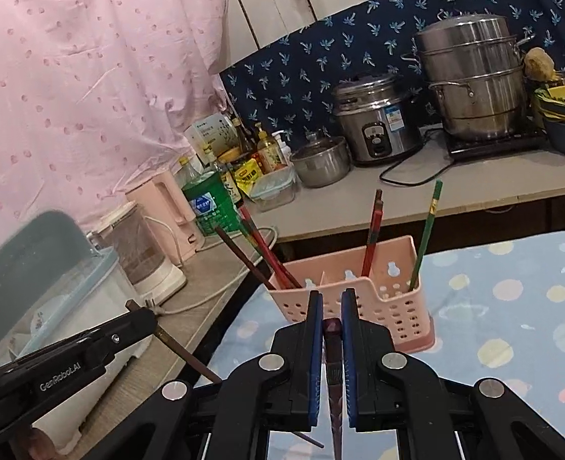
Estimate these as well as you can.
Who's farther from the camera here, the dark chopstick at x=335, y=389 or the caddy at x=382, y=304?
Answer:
caddy
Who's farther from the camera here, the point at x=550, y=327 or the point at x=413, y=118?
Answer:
point at x=413, y=118
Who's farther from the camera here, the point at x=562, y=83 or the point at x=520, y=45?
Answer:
point at x=520, y=45
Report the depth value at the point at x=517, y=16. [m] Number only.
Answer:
0.639
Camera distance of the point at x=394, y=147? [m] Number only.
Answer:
0.850
